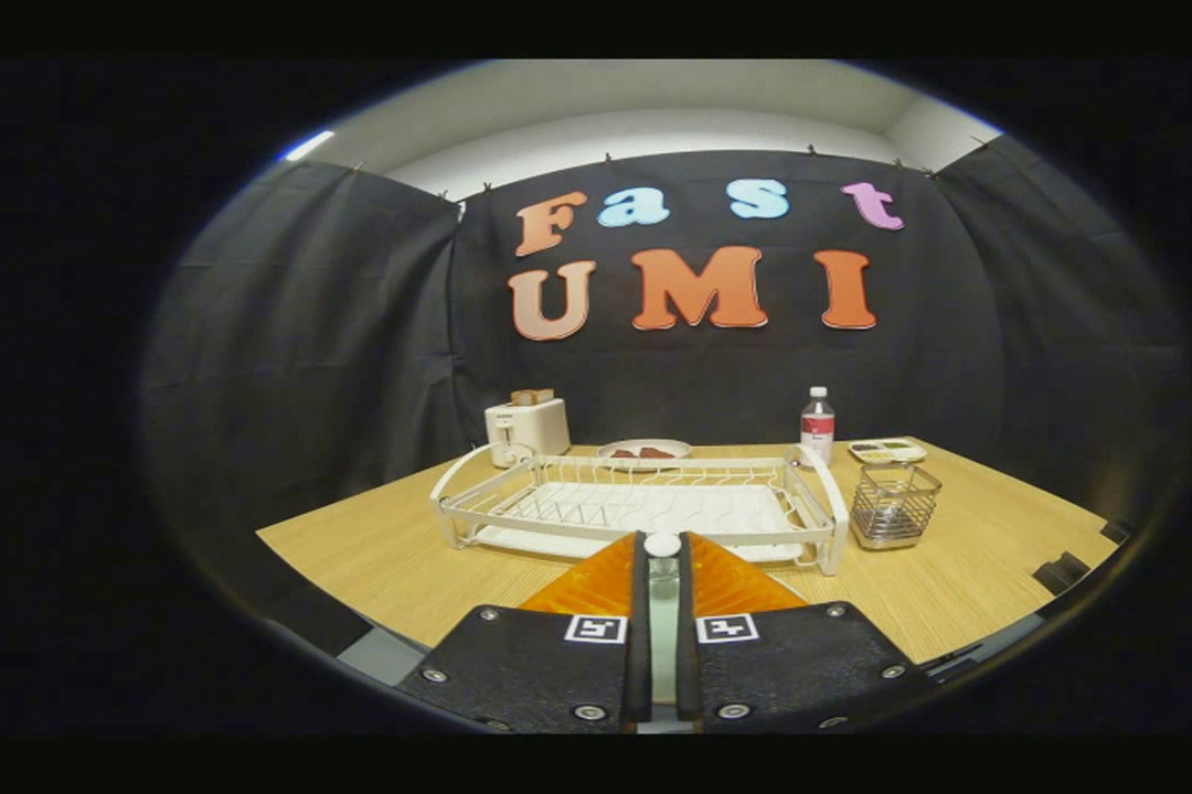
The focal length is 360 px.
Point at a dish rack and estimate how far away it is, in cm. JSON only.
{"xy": [561, 503], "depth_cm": 49.7}
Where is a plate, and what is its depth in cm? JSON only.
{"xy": [664, 444], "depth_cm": 85.4}
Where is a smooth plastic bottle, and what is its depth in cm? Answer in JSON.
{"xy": [816, 417], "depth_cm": 58.7}
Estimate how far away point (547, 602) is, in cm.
8.6
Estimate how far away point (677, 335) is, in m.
0.872
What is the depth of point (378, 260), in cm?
73.1
